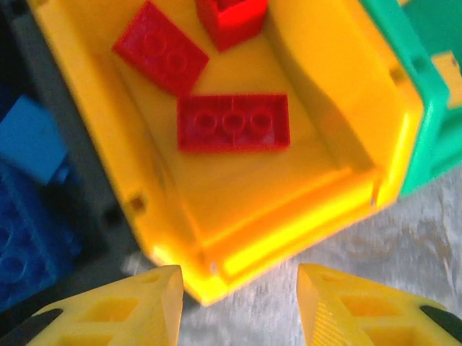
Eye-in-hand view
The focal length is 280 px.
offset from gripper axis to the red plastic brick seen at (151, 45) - 51 millimetres left, then 69 millimetres up.
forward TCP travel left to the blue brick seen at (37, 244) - 37 millimetres.
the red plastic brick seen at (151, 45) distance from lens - 164 millimetres.
